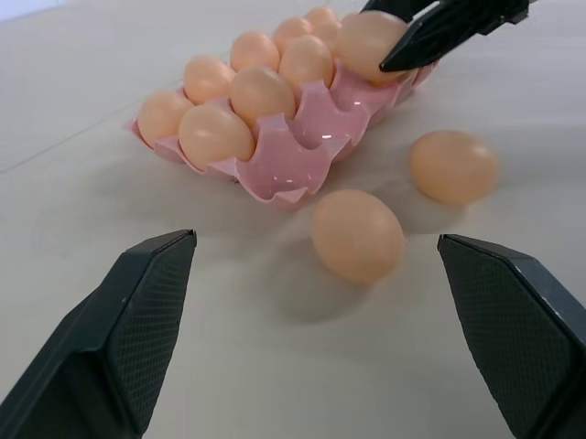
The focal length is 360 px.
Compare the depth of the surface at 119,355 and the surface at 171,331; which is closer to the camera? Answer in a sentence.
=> That's the surface at 119,355.
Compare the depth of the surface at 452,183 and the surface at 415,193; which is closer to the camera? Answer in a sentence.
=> That's the surface at 452,183.
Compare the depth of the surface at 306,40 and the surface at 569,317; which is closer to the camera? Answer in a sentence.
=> That's the surface at 569,317.
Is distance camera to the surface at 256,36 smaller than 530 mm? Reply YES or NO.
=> YES.
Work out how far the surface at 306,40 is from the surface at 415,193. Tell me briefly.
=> Best guess: 125 mm.
